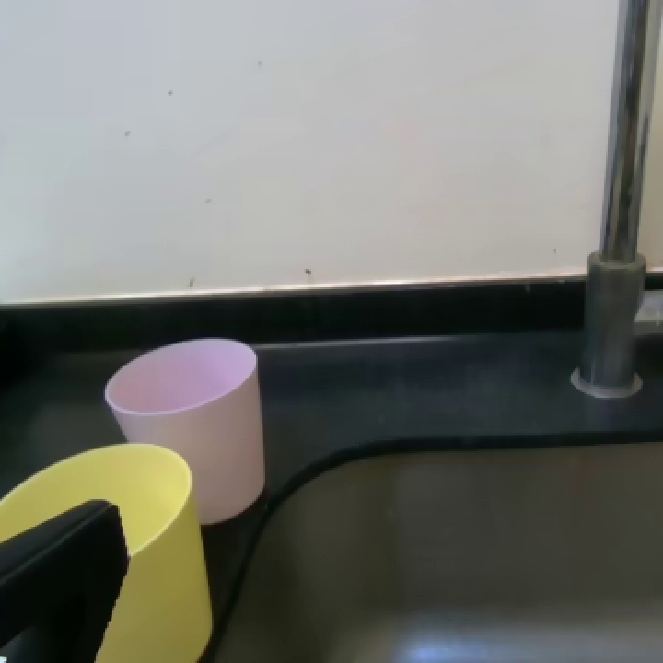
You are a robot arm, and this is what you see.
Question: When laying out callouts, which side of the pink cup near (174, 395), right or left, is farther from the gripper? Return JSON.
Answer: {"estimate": "left"}

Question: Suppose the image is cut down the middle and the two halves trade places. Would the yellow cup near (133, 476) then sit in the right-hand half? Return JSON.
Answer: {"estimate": "yes"}

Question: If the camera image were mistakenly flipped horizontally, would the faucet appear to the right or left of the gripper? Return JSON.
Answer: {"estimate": "left"}

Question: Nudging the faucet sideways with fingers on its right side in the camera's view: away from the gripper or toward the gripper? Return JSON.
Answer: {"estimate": "toward the gripper"}

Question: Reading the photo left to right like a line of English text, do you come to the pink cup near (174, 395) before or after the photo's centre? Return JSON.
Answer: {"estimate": "before"}

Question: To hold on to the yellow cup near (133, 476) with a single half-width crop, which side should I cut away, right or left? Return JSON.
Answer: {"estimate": "right"}

